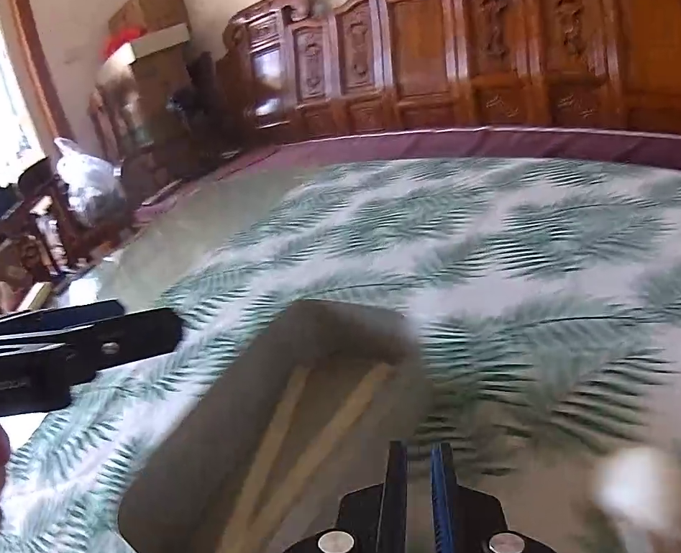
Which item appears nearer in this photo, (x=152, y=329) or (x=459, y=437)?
(x=152, y=329)

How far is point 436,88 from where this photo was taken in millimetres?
1277

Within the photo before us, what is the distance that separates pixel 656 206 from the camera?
398mm

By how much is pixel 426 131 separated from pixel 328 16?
629mm

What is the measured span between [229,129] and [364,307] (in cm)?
187.7

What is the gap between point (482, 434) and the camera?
242 mm

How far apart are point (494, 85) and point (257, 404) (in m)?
1.177

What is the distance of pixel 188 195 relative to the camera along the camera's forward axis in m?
1.025

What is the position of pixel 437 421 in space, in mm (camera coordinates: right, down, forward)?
(60, 90, 261)

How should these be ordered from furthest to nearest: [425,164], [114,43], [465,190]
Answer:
1. [114,43]
2. [425,164]
3. [465,190]

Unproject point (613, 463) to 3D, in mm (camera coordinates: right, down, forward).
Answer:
(141, 95, 183)

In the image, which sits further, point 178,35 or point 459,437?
point 178,35

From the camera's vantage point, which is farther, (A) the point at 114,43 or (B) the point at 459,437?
(A) the point at 114,43

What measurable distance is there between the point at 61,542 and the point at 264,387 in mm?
227

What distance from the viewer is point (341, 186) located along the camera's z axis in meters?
0.692

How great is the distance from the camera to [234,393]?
29.1cm

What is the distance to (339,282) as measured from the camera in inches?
17.44

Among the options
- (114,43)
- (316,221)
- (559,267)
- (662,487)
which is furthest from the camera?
(114,43)

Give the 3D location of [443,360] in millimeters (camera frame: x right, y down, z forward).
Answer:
(73, 60, 305)

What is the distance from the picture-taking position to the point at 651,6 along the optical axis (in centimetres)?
78.0

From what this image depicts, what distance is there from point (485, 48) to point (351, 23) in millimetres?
510

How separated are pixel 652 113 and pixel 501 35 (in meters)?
0.473

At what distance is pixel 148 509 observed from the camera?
0.226 metres
